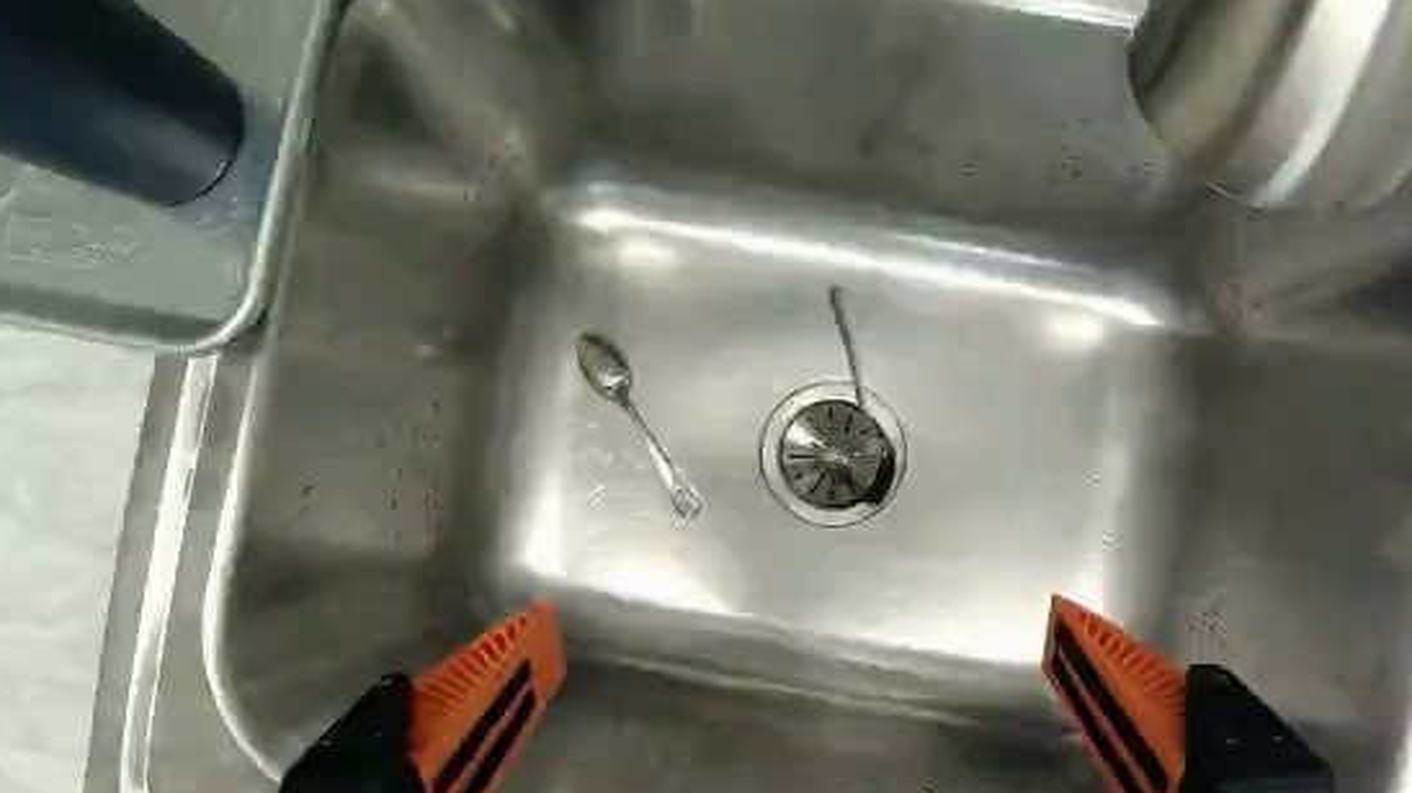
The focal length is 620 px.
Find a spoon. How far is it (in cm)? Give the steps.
Location: (640, 423)
Endpoints: (583, 333), (699, 509)
Size in the image = sqrt((699 - 583)^2 + (509 - 333)^2) = 211 px
Real size: about 16.1 cm
Depth = focal length * real size / size in the image = 620 * 16.1 / 211 = 47.3 cm
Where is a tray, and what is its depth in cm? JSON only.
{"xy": [130, 256], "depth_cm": 26.6}
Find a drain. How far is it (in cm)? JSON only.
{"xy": [830, 457], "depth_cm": 48.3}
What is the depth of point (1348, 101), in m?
0.090
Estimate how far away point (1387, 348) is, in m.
0.310
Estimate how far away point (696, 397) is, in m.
0.480
